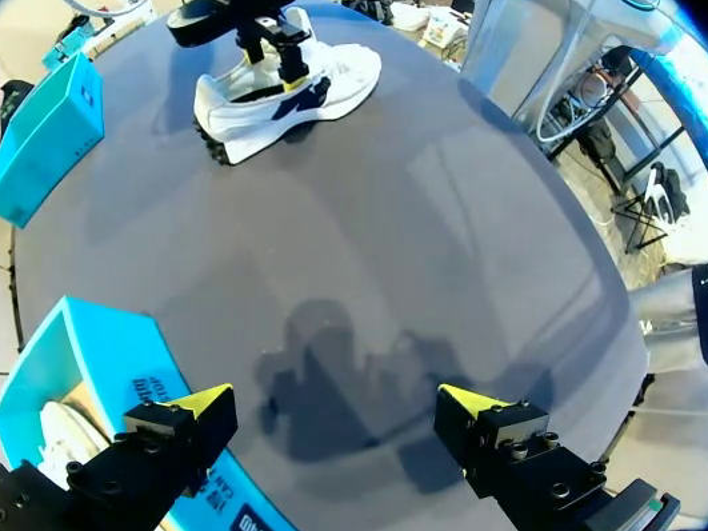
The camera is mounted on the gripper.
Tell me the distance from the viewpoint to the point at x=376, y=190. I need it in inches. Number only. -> 13
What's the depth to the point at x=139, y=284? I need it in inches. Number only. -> 11
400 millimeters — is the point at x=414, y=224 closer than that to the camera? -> yes
